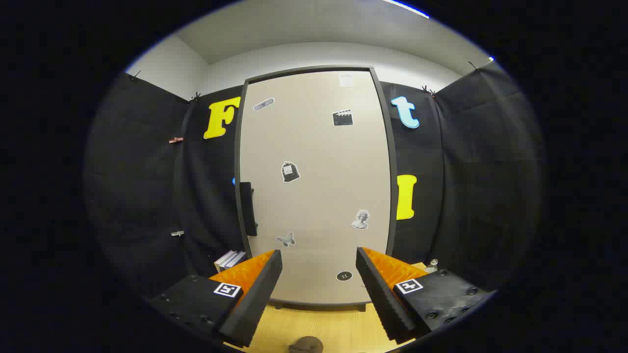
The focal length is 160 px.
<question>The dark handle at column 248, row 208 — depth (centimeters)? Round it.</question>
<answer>35 cm</answer>
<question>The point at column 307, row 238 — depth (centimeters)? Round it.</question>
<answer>35 cm</answer>
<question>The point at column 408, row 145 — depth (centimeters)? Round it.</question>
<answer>89 cm</answer>
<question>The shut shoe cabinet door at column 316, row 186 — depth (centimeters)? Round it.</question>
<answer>35 cm</answer>
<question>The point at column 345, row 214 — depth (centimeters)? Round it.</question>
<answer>34 cm</answer>
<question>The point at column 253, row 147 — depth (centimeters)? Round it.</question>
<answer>36 cm</answer>
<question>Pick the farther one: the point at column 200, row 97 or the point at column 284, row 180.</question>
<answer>The point at column 200, row 97</answer>
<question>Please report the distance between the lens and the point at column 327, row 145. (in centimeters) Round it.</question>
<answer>34 cm</answer>
